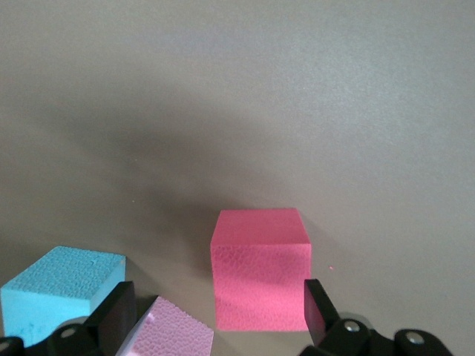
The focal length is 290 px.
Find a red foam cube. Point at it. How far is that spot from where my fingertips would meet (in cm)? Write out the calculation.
Where the fingertips would meet: pixel (220, 283), depth: about 16.4 cm
Red foam cube: pixel (261, 248), depth: about 16.3 cm
Forward = object depth - fingertip depth = 16.3 - 16.4 = -0.1 cm
Right of the fingertips: about 2.3 cm
Down from the fingertips: about -2.1 cm
Distance = sqrt(forward^2 + right^2 + down^2) = sqrt((-0.1)^2 + 2.3^2 + (-2.1)^2) = 3.1 cm
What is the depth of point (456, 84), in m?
0.19
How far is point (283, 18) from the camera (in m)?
0.18
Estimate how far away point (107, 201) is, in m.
0.23
